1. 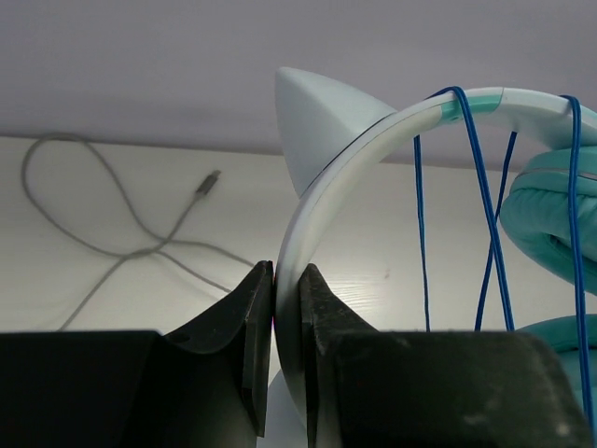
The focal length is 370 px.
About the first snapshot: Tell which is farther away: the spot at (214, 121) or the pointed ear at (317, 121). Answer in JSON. {"result": "spot at (214, 121)"}
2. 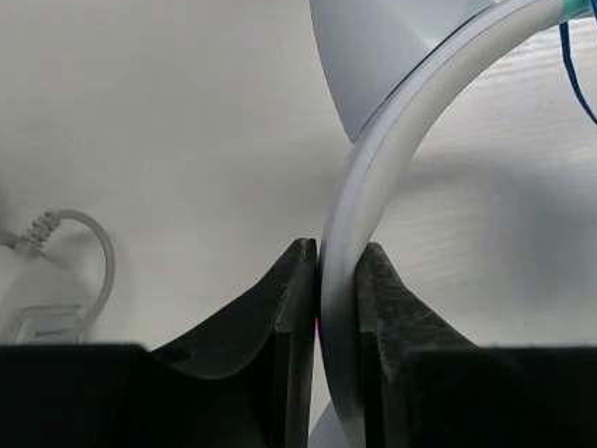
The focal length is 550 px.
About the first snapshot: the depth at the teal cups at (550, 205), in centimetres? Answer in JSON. {"result_cm": 13.5}
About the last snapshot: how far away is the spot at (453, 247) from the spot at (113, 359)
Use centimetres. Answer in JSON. {"result_cm": 25.1}
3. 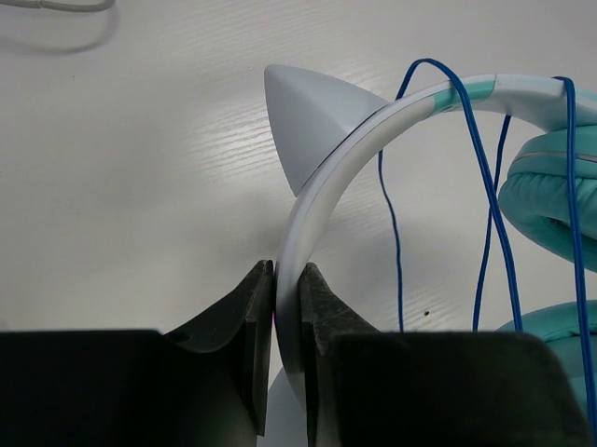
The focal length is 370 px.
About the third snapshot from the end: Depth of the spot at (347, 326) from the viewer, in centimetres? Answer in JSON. {"result_cm": 8.2}
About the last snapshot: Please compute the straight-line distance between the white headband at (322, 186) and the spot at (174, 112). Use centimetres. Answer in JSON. {"result_cm": 18.9}
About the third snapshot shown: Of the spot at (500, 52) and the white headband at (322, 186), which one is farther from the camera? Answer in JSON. {"result": "spot at (500, 52)"}
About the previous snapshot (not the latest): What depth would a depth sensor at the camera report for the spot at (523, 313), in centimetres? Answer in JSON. {"result_cm": 27.0}
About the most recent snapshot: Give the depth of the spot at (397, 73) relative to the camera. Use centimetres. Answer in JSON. {"result_cm": 30.0}
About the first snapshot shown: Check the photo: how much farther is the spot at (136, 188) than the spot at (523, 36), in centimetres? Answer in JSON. {"result_cm": 8.2}
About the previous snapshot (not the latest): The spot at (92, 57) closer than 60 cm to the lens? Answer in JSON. {"result": true}
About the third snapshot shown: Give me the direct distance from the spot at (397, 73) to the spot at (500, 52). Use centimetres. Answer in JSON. {"result_cm": 10.3}
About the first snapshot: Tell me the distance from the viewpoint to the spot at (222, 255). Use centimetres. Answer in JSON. {"result_cm": 47.4}
